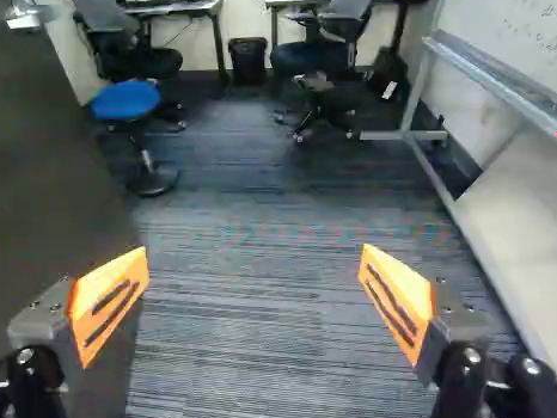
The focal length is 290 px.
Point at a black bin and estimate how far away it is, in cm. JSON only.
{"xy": [246, 50], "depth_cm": 265.4}
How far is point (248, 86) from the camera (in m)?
2.848
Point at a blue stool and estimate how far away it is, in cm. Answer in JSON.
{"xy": [124, 105], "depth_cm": 131.4}
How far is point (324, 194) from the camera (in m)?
1.551
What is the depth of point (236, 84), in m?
2.916
